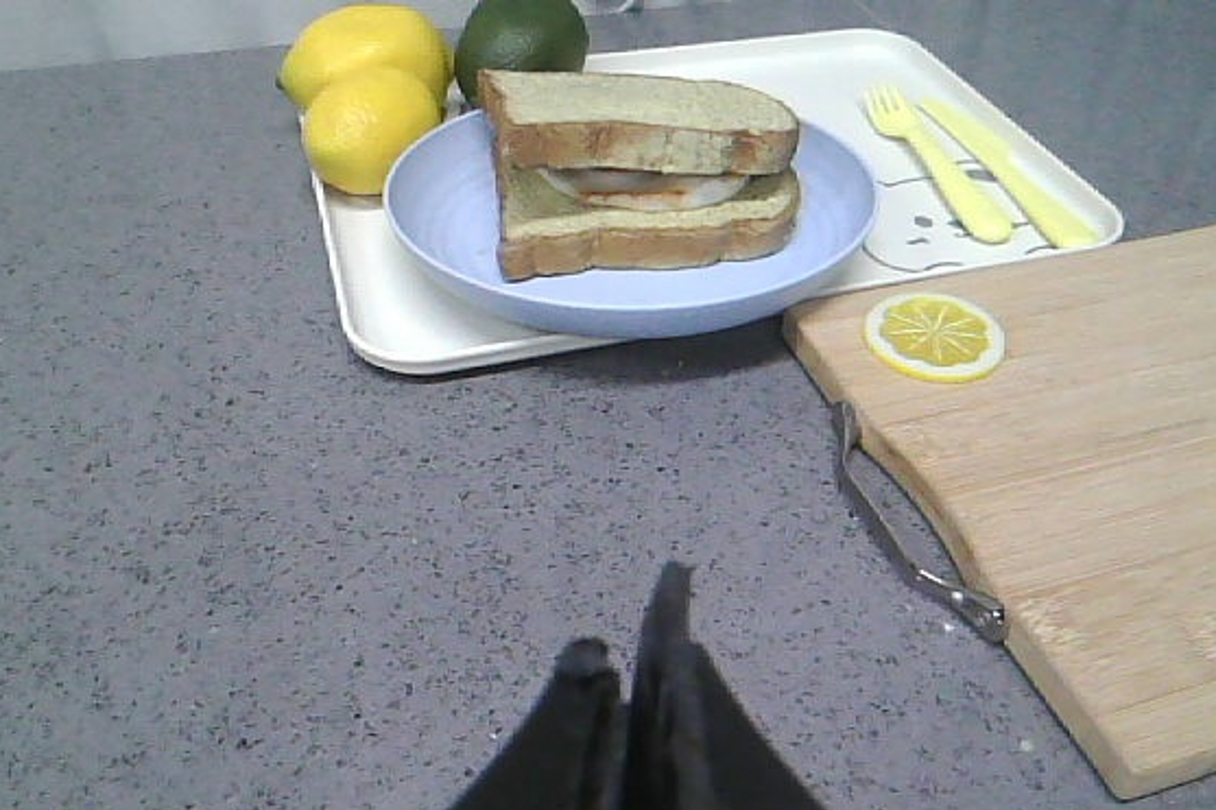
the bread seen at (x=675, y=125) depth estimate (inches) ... 17.8
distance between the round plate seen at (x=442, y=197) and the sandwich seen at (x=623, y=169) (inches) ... 4.0
